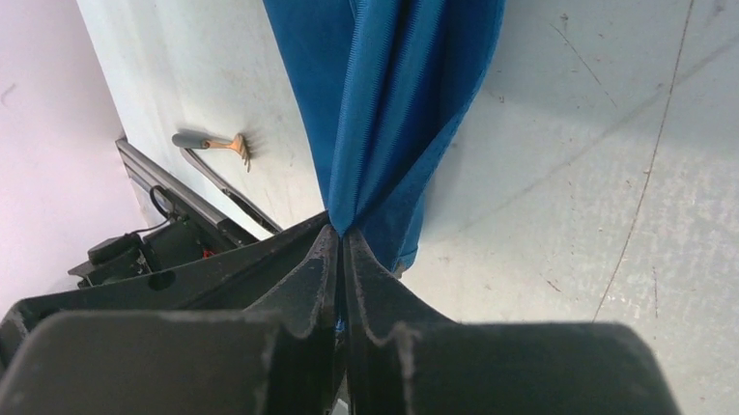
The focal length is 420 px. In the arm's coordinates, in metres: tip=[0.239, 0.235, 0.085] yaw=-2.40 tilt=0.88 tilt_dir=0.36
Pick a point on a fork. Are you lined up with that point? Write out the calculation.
Fork: pixel (184, 141)
Spot straight below the gripper: (386, 205)
Error right in the picture ≈ -0.316 m
Error up in the picture ≈ -0.114 m (measured parallel to the ground, though from here the point appears above the landing spot)
Picture right, in the arm's axes = (cos(yaw), sin(yaw)) = (cos(-2.40), sin(-2.40)) = (-0.737, -0.675)
Picture up, in the arm's axes = (-sin(yaw), cos(yaw)) = (0.675, -0.737)
Move = error right * picture right + error up * picture up = -0.316 * (-0.737, -0.675) + (-0.114) * (0.675, -0.737) = (0.156, 0.297) m
New position = tip + move = (0.239, 0.235) + (0.156, 0.297) = (0.395, 0.532) m
Length of the move = sqrt(0.156^2 + 0.297^2) = 0.335 m
Lined up (within 0.02 m)? 0.335 >= 0.02, so no
